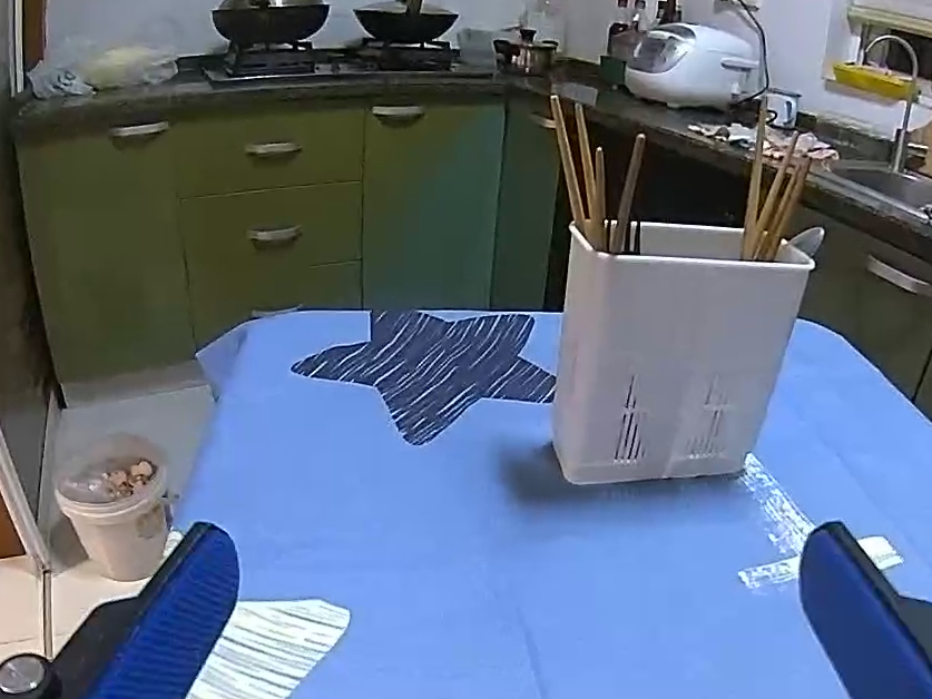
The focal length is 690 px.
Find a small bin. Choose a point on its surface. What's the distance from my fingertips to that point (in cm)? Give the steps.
Where the fingertips would meet: pixel (516, 520), depth ~ 13.1 cm
Small bin: pixel (676, 336), depth ~ 39.0 cm
Forward = object depth - fingertip depth = 39.0 - 13.1 = 25.9 cm
Right of the fingertips ~ 9.2 cm
Down from the fingertips ~ -3.8 cm
Total distance = sqrt(forward**2 + right**2 + down**2) = sqrt(25.9**2 + 9.2**2 + (-3.8)**2) = 27.7 cm
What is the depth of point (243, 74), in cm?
156.6
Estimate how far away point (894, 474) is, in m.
0.467
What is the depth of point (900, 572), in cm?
37.1
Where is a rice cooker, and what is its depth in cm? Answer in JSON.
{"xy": [682, 65], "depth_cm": 151.7}
